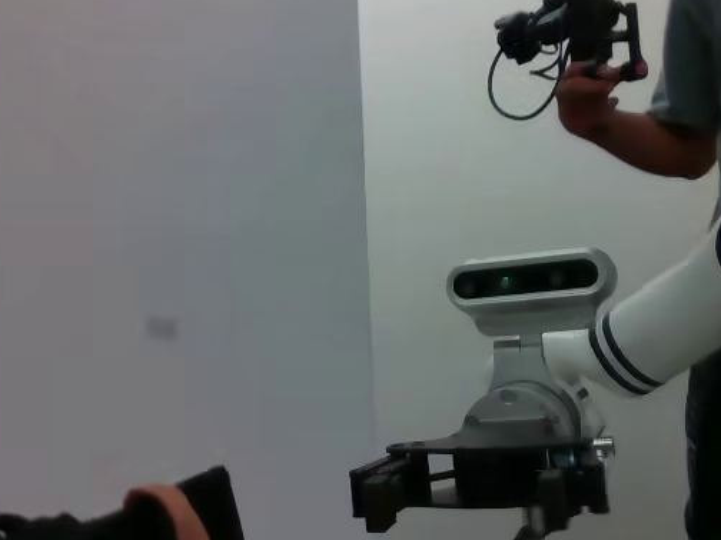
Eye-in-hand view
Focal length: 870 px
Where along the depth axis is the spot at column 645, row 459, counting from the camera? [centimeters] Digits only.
202.0
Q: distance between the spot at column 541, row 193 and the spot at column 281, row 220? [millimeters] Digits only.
1350
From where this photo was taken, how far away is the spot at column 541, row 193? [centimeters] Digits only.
211.9
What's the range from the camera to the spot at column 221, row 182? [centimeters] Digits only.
88.1
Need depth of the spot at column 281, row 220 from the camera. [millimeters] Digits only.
881
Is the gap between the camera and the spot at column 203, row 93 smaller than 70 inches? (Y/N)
Y.
